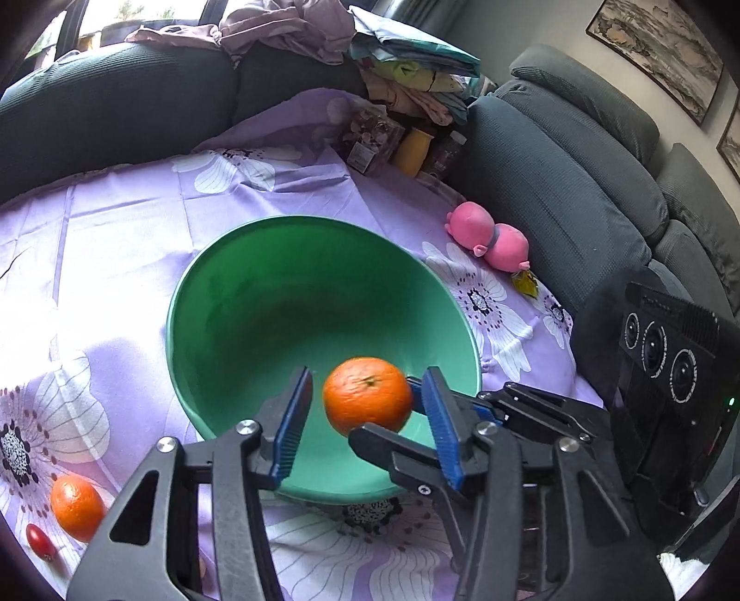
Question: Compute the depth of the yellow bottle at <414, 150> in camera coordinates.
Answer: About 584 millimeters.

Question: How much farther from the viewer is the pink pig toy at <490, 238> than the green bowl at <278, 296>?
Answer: About 235 millimeters.

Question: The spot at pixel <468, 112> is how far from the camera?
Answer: About 615 millimeters.

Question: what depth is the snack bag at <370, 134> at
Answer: About 453 millimeters.

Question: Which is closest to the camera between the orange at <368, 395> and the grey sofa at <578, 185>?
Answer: The orange.

